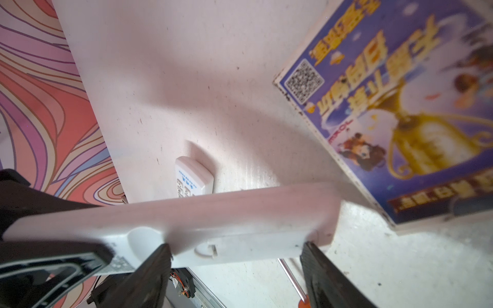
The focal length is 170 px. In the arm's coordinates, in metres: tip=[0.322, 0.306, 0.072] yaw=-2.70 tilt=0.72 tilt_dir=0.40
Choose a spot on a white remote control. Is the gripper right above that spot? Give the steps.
White remote control: at (213, 213)
Going straight down, the gripper lands at: (238, 248)
Offset right in the picture: about -0.012 m
Offset up in the picture: about 0.021 m
Picture right, in the arm's axes = (cos(yaw), sin(yaw)) = (cos(-2.70), sin(-2.70)) = (-0.904, -0.427)
Picture up, in the arm's axes = (-sin(yaw), cos(yaw)) = (0.427, -0.904)
Move = offset right * picture right + offset up * picture up = -0.012 * (-0.904, -0.427) + 0.021 * (0.427, -0.904) = (0.020, -0.014) m
Target = tip + move = (0.322, 0.306) + (0.020, -0.014) = (0.342, 0.292) m
Distance to move = sqrt(0.020^2 + (-0.014)^2) = 0.024 m
Lined up (within 0.02 m)? 0.024 >= 0.02, so no
